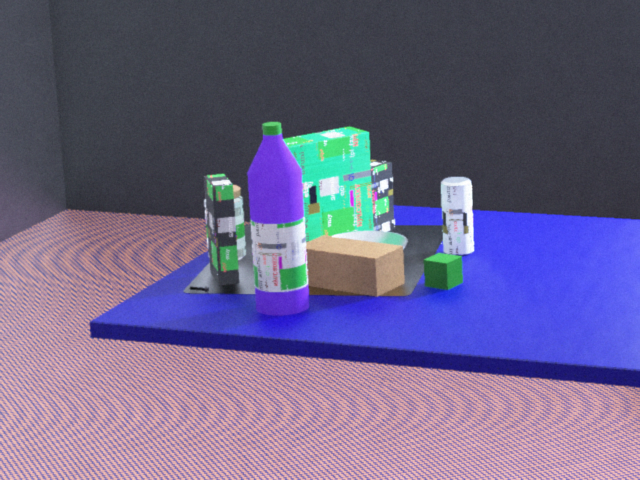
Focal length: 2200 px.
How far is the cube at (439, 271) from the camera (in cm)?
376.3
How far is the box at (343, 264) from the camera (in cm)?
374.2
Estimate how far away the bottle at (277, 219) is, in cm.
363.2
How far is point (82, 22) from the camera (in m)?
7.829
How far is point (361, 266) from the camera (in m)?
3.672
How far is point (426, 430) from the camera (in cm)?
566.7
